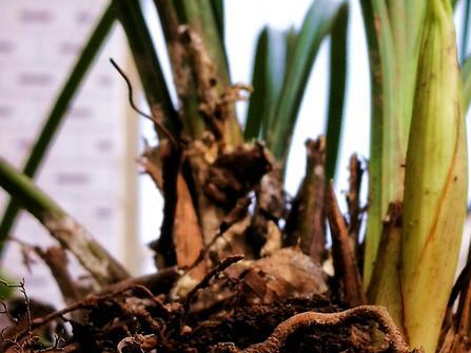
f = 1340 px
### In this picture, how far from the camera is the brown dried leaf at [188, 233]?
That's 27.8 centimetres.

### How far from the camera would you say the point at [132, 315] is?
The point at [132, 315] sits about 25.4 centimetres away.

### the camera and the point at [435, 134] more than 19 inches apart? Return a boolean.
false

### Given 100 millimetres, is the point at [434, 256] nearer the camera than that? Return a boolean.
false

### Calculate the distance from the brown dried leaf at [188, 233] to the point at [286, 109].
They're about 5.5 centimetres apart.

